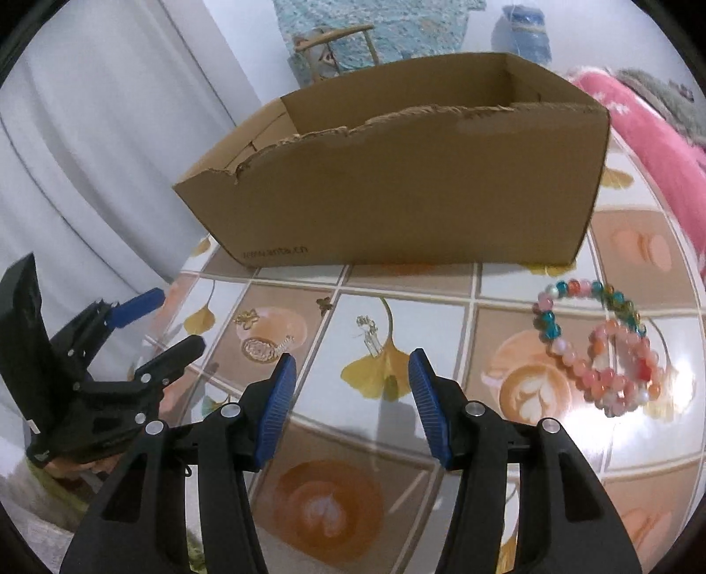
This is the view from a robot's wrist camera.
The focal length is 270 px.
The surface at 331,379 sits 164 millimetres from the camera.
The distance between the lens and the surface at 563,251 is 137 millimetres.
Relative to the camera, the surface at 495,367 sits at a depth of 133 millimetres.
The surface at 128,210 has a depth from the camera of 892 millimetres.
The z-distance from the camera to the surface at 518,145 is 95 millimetres.
